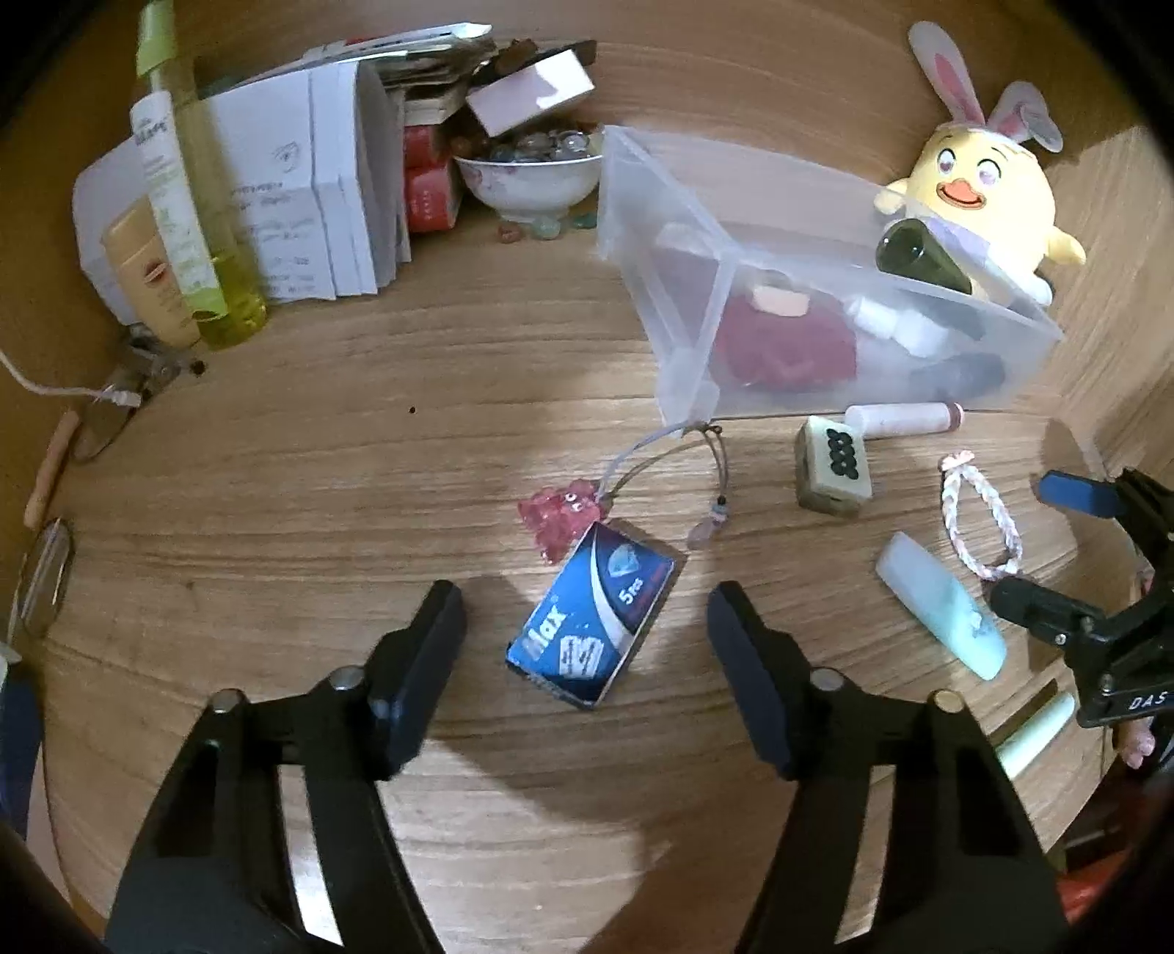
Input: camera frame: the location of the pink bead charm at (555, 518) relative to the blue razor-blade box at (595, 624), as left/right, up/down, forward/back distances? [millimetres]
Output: 12 left, 26 up, 22 forward
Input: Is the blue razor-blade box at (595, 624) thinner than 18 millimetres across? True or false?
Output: false
